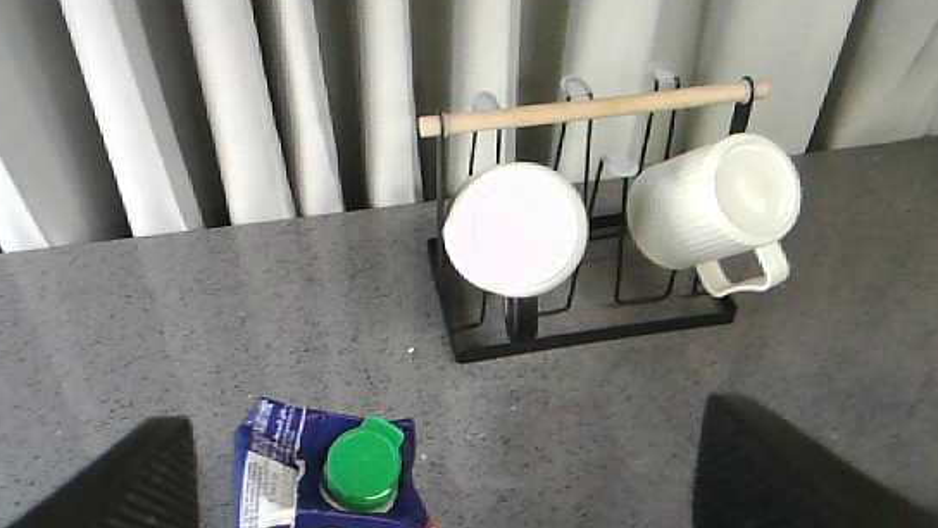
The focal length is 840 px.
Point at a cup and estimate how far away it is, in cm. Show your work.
Position in the image: (716, 202)
Edge pixels: (645, 253), (799, 192)
Span in the image = √((799 - 645)² + (253 - 192)²) = 166 px
Real span ≈ 11.9 cm
Depth = focal length × real span / span in the image = 840 × 11.9 / 166 = 60.2 cm
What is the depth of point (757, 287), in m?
0.590
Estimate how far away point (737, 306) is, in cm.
69.4
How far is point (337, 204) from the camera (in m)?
0.787
